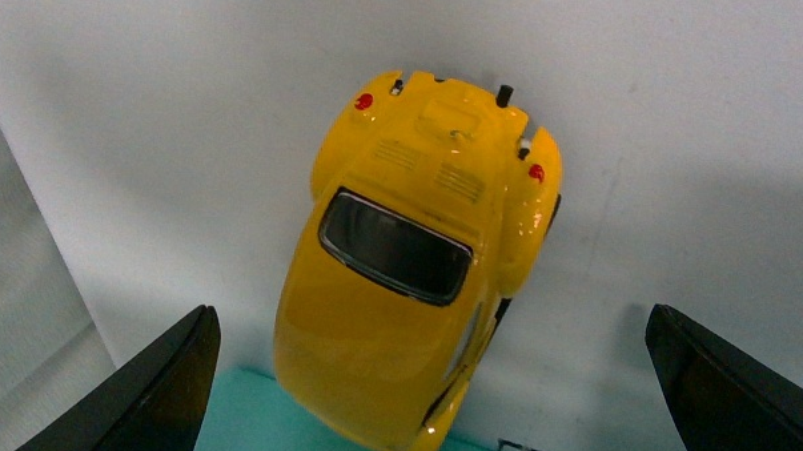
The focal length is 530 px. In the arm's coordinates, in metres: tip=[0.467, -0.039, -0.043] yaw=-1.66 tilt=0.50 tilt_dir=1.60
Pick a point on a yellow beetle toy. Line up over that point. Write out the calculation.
Yellow beetle toy: at (420, 262)
Where the gripper would land: (422, 309)
Offset right in the image ≈ 0.003 m
Offset up in the image ≈ 0.021 m
Image right, in the arm's axes = (cos(yaw), sin(yaw)) = (cos(-1.66), sin(-1.66)) = (-0.089, -0.996)
Image up, in the arm's axes = (-sin(yaw), cos(yaw)) = (0.996, -0.089)
Move = offset right · image right + offset up · image up = 0.003 · (-0.089, -0.996) + 0.021 · (0.996, -0.089) = (0.021, -0.005) m
Goal = tip + move = (0.467, -0.039) + (0.021, -0.005) = (0.488, -0.044) m
Length of the move = √(0.021² + (-0.005)²) = 0.022 m
Lined up to begin with (within 0.02 m)? 0.022 ≥ 0.02, so no
